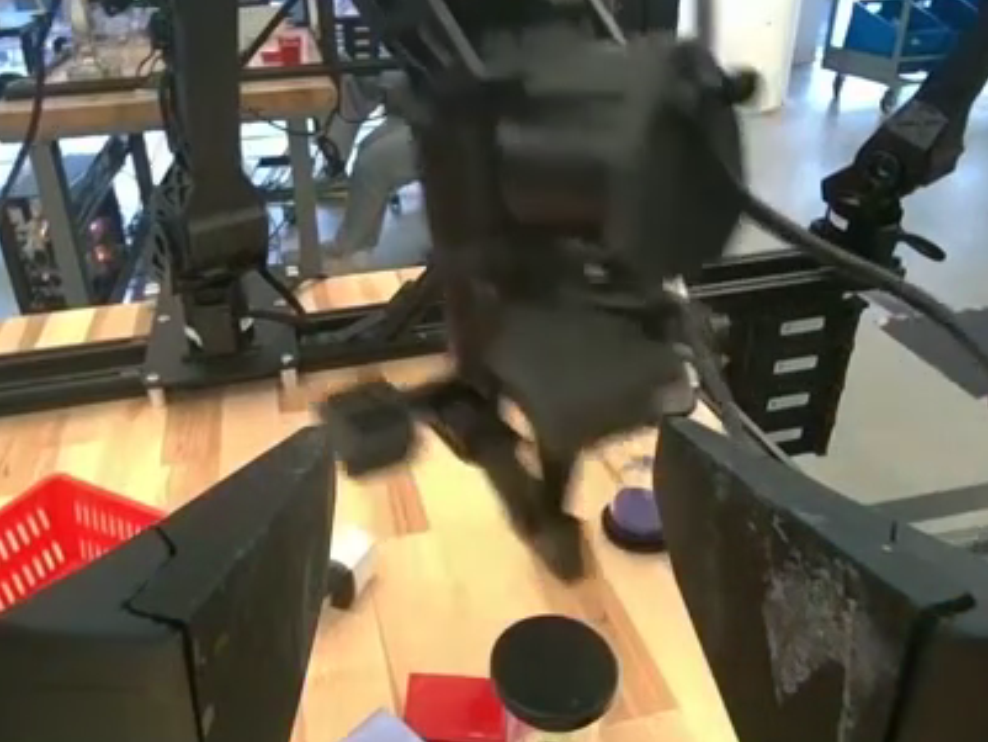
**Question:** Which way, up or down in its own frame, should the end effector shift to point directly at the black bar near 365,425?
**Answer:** down

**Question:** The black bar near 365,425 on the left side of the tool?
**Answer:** yes

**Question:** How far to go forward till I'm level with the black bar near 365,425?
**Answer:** about 19.5 centimetres

